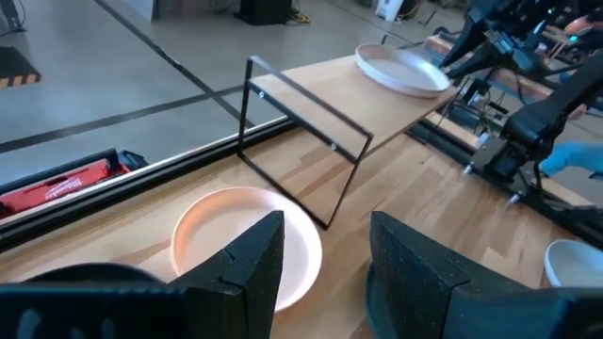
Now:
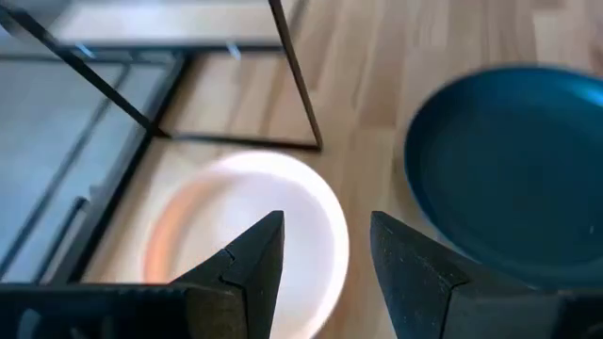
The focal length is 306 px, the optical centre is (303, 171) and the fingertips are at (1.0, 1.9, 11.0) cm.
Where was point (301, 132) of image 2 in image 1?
[322, 211]
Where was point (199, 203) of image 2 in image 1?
[233, 207]
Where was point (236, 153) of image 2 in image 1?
[278, 194]
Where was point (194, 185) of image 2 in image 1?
[241, 193]
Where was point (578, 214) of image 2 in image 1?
out of view
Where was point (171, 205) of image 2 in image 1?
[218, 194]
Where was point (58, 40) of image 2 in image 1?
[250, 78]
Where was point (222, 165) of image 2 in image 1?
[266, 193]
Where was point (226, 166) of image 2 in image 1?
[267, 195]
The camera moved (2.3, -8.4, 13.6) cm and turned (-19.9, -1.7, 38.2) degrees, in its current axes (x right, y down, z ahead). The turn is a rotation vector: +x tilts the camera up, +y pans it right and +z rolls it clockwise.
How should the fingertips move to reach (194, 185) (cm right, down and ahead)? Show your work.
Same point in image 1: (241, 193)
Lens distortion: small
With the camera's turn undone = (241, 193) rotated by (19.9, 1.7, -38.2) degrees = (242, 125)
Shift in y = 125 − 185 = -60 px
Pixels from centre = 125 − 171 = -46 px
Depth = (focal length × move down − pixels from centre × move ahead) / shift = (306 × (-8.4) − (-46) × 13.6) / (-60) = (-2570.4 − (-625.6)) / (-60) = -1944.8 / (-60) = 32.4 cm
Right of the camera = (x − centre x) × depth / focal length = (194 − 303) × 32.4 / 306 = -11.5 cm
Down from the camera = (y − centre y) × depth / focal length = (185 − 171) × 32.4 / 306 = 1.5 cm
From the fingertips = (right, down, depth) − fingertips = (-11.5, 1.5, 32.4) − (1.0, 1.9, 11.0) = (-12.5, -0.4, 21.4) cm
Between the fingers? no
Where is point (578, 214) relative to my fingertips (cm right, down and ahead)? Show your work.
Same point in image 1: out of view, so can't triangulate
Depth by eye ≈ 23.2 cm
Right of the camera ≈ 21.1 cm
Down from the camera ≈ 3.3 cm
From the fingertips = (right, down, depth) − fingertips = (21.1, 3.3, 23.2) − (1.0, 1.9, 11.0) = (20.1, 1.4, 12.2) cm
Between the fingers? no
